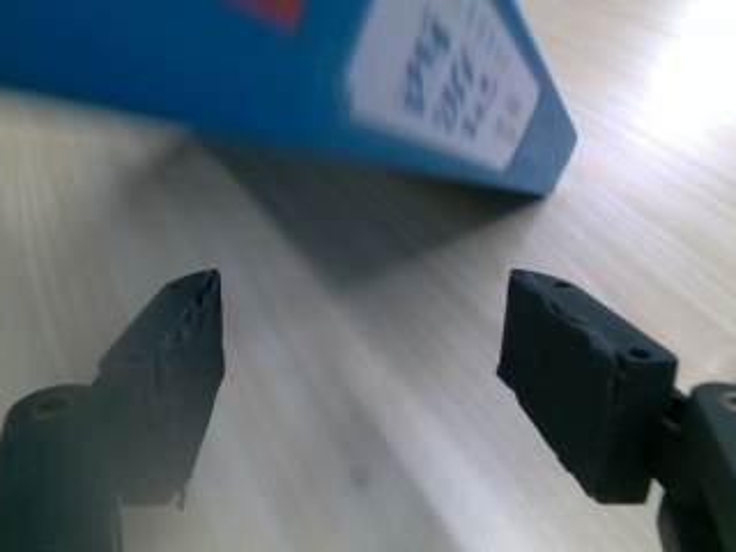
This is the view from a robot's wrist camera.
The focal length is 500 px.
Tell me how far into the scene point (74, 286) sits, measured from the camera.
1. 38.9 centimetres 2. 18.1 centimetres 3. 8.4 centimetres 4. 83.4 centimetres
2. 18.1 centimetres
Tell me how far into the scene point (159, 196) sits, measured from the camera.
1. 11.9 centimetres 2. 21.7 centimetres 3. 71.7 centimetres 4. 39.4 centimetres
2. 21.7 centimetres
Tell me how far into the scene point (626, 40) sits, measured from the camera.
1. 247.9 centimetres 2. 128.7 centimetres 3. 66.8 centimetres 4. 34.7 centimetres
4. 34.7 centimetres
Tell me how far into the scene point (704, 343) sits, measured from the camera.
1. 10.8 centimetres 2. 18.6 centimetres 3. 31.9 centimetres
2. 18.6 centimetres
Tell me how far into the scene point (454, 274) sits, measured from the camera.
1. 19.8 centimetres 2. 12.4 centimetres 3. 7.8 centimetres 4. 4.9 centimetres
1. 19.8 centimetres
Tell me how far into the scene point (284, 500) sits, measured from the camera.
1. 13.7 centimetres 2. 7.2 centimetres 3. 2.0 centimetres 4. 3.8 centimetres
1. 13.7 centimetres
